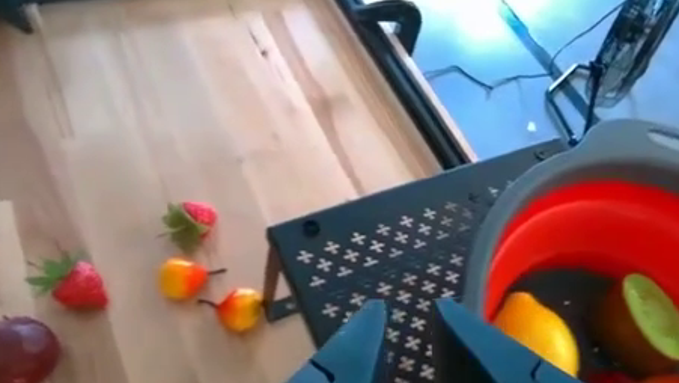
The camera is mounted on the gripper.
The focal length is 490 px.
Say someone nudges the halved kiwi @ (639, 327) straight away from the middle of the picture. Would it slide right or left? Right
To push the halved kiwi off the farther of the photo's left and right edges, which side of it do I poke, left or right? Right
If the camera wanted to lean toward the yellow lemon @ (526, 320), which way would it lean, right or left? Right
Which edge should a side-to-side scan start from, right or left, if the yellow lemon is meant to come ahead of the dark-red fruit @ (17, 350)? Right
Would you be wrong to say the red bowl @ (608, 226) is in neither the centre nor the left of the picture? No
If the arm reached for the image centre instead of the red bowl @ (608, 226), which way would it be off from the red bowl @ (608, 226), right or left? Left
